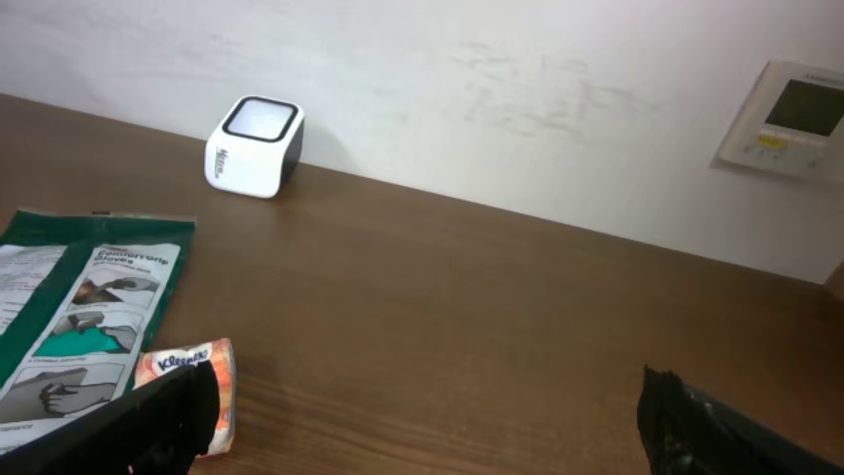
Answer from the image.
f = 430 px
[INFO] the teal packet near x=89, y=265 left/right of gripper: Left
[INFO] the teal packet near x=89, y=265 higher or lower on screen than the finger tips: Higher
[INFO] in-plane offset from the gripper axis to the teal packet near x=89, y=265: Left: 0.261 meters and down: 0.089 meters
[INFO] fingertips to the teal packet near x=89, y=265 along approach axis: 0.221 meters
